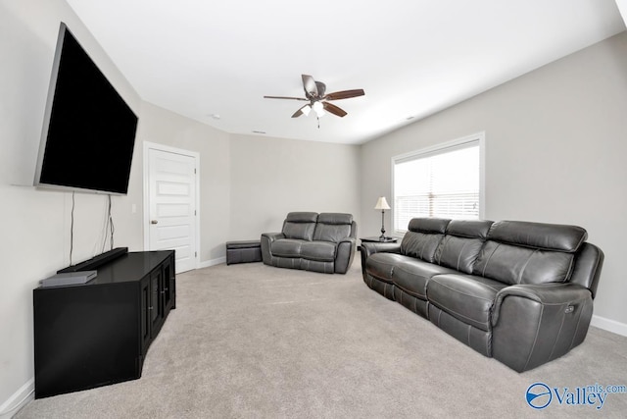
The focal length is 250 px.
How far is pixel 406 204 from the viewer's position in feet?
16.4

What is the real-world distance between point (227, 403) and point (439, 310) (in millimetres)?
1852

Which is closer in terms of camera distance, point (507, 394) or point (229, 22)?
point (507, 394)

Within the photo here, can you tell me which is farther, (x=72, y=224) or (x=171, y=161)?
(x=171, y=161)

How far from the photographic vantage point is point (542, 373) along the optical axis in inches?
67.8

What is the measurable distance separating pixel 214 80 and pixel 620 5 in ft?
11.2

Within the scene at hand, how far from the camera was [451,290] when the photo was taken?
2135 mm

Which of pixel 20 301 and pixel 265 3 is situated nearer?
pixel 20 301

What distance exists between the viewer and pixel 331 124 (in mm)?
4730

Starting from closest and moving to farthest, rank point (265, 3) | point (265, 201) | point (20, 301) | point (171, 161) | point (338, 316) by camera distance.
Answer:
point (20, 301)
point (265, 3)
point (338, 316)
point (171, 161)
point (265, 201)

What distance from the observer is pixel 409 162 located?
487cm

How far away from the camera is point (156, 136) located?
3879 mm

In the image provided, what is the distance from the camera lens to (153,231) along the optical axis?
12.7ft

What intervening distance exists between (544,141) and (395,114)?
6.69 ft

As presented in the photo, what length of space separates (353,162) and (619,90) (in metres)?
4.53

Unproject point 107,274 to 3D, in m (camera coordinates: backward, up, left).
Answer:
(-1.86, -0.48, 1.52)

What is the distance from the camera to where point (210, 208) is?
4.95 m

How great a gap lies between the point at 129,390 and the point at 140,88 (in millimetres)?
3430

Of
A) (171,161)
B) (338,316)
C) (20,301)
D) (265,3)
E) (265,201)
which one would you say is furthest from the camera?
(265,201)

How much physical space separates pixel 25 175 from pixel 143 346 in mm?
1337

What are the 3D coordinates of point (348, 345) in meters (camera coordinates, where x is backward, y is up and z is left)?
(-2.07, -1.12, -0.29)

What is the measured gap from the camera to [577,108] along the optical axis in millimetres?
2514

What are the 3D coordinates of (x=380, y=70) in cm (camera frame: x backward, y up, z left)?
(-284, 157, -76)
